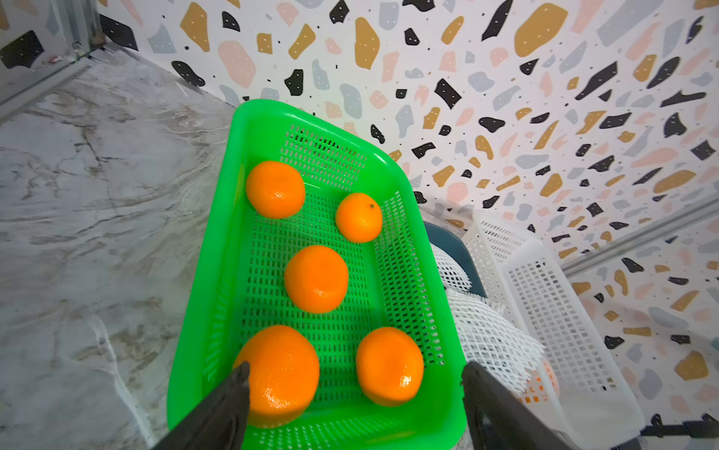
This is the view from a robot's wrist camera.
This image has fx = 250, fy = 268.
How far do you reckon pixel (300, 434) is from pixel (483, 114)?
A. 0.51 m B. 0.18 m C. 0.86 m D. 0.30 m
A. 0.51 m
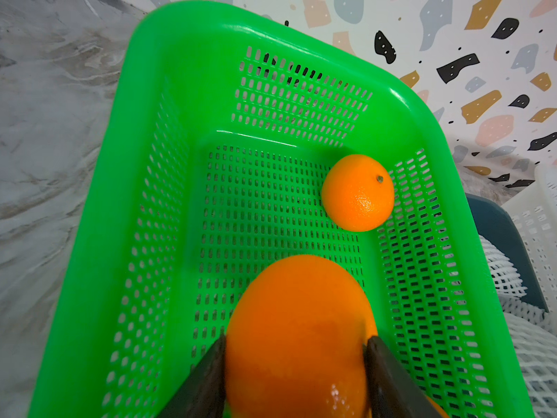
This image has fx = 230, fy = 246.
How far do you reckon pixel (502, 192) is from pixel (165, 26)?
A. 0.55 m B. 0.34 m C. 0.89 m
A. 0.55 m
